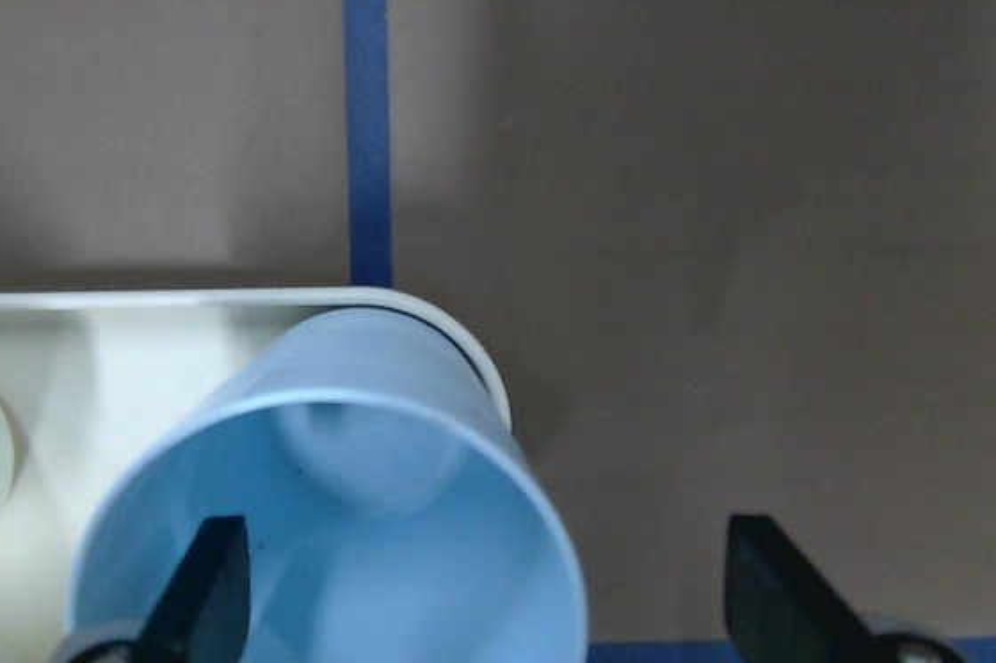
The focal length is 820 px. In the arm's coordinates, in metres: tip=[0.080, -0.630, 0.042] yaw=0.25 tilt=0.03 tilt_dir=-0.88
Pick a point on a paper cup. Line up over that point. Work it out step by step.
Paper cup: pixel (409, 543)
Spot straight below the gripper: (488, 492)
Error right in the picture ≈ -0.018 m
Error up in the picture ≈ -0.018 m
Picture right, in the arm's axes = (cos(yaw), sin(yaw)) = (cos(0.25), sin(0.25)) = (0.969, 0.247)
Picture up, in the arm's axes = (-sin(yaw), cos(yaw)) = (-0.247, 0.969)
Move = error right × picture right + error up × picture up = -0.018 × (0.969, 0.247) + (-0.018) × (-0.247, 0.969) = (-0.013, -0.022) m
Goal = tip + move = (0.080, -0.630) + (-0.013, -0.022) = (0.067, -0.652) m
Length of the move = √((-0.013)² + (-0.022)²) = 0.026 m
Already lined up (within 0.02 m)? 0.026 ≥ 0.02, so no
